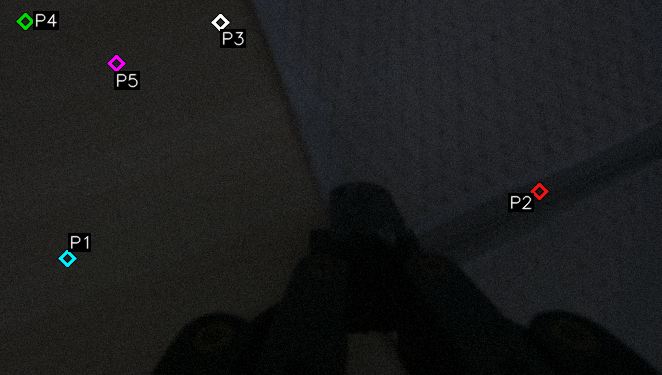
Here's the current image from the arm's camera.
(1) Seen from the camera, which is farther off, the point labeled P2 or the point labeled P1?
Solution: The point labeled P2
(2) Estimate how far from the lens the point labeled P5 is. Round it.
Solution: 0.11 meters
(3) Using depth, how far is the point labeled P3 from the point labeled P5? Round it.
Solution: 0.04 meters
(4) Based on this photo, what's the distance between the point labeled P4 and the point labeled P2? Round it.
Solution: 0.19 meters
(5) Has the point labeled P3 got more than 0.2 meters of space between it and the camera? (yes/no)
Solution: No
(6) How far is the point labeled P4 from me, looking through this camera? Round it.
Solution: 0.11 meters
